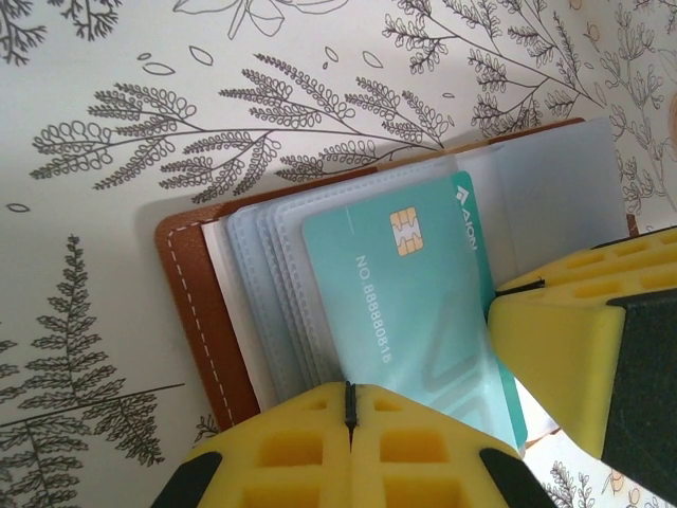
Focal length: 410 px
Distance (the surface at <381, 336>, the surface at <83, 440>) (centimeters) = 6.5
3D distance between the surface at <610, 285> and the surface at <404, 350> (centimeters) = 5.1
distance between the surface at <302, 227> and the surface at <103, 484> (centimeters) = 6.5
less depth (the surface at <103, 484> vs the surface at <404, 350>) = surface at <103, 484>
